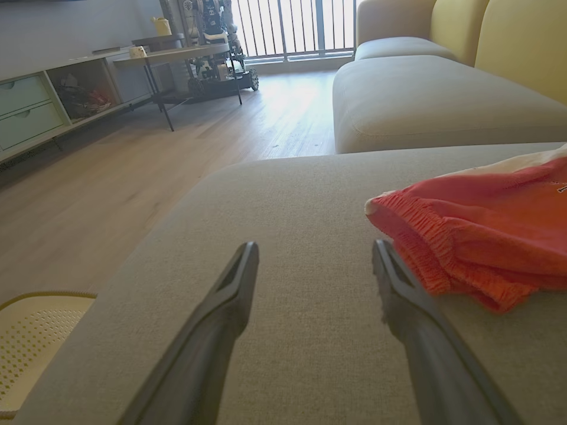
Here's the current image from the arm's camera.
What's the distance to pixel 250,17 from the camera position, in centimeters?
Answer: 378.3 centimeters
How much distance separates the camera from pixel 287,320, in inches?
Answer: 8.6 inches
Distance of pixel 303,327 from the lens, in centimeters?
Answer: 21.2 centimeters
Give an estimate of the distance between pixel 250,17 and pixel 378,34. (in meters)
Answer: 1.967 meters
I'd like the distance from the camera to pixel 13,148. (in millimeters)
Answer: 1642 millimeters
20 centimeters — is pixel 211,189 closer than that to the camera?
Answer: no
